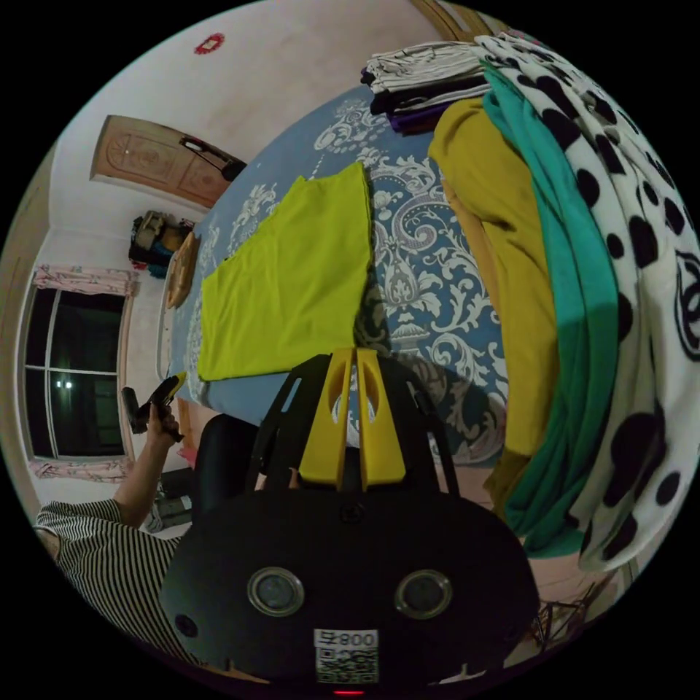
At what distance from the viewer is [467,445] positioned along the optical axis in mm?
215

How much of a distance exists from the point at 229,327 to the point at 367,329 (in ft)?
1.508

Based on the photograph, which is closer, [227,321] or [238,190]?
[227,321]

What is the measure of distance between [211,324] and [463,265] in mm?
742

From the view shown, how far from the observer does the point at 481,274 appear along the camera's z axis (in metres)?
0.211

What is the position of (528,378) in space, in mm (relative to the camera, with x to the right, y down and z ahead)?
(126, 16, 115)

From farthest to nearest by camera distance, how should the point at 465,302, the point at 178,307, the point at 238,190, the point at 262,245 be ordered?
1. the point at 178,307
2. the point at 238,190
3. the point at 262,245
4. the point at 465,302

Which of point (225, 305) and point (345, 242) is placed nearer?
point (345, 242)

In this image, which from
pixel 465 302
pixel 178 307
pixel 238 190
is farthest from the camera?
pixel 178 307

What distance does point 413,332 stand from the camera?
26.5cm

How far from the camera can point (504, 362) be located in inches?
7.87

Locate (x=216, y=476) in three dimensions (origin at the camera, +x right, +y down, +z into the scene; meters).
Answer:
(-0.403, 0.354, 0.461)

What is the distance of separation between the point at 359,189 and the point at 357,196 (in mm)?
18

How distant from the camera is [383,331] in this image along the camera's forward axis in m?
0.288

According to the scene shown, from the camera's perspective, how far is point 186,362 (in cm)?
90.6

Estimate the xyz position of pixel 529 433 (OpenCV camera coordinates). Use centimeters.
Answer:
(12.4, 5.4, 10.6)

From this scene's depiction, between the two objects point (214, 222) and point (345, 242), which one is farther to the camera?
point (214, 222)

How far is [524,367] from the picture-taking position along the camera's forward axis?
119 mm

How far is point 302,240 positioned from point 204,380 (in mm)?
625

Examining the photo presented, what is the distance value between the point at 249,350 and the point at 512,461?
0.520 m

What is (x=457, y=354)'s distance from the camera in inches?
9.10

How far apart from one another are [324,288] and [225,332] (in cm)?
40.6

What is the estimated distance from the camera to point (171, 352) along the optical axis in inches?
46.66
